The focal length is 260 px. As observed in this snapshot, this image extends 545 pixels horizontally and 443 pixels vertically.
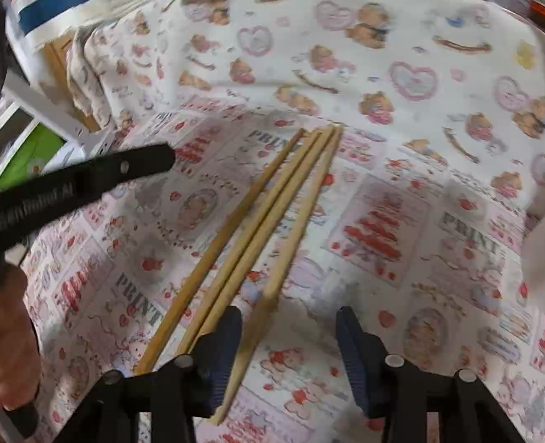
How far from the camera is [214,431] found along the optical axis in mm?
100

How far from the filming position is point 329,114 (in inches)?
8.43

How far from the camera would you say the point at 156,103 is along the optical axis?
0.331m

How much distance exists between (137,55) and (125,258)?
0.284 meters

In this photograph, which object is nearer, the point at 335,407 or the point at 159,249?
the point at 335,407

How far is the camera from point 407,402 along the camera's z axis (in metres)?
0.050

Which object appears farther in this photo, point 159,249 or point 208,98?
point 208,98

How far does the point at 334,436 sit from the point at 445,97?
0.223 metres

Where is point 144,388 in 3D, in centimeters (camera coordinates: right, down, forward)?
(-4.4, 5.3, 6.3)

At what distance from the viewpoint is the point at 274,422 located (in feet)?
0.329

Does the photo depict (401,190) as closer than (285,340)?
No

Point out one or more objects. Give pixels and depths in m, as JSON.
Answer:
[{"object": "printed cloth", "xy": [435, 141], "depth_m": 0.169}]

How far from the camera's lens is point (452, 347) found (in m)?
0.105

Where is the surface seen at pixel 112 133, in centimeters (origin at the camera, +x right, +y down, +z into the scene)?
(-21.3, -12.2, 27.7)

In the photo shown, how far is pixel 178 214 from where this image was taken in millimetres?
182

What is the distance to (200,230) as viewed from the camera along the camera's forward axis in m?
0.171

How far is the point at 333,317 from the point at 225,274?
0.224ft

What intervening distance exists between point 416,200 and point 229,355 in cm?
15.6
